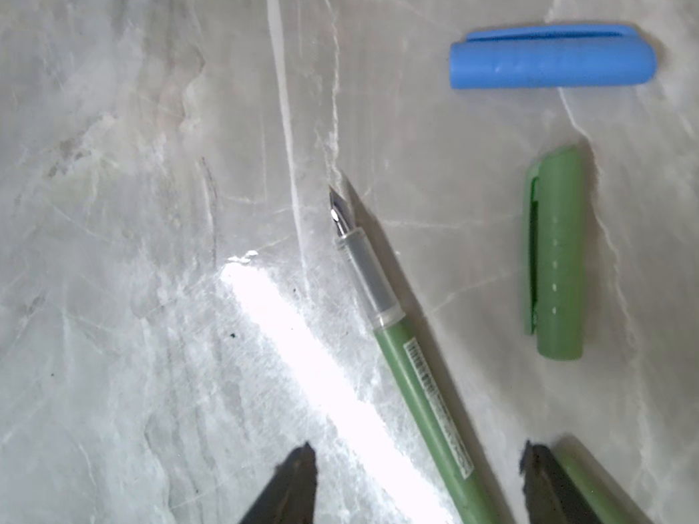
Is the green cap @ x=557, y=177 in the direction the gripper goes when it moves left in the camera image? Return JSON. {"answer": "no"}
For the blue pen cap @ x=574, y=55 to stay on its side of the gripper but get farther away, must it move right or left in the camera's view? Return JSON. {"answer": "right"}
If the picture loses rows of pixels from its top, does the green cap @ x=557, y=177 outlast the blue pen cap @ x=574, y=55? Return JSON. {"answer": "yes"}
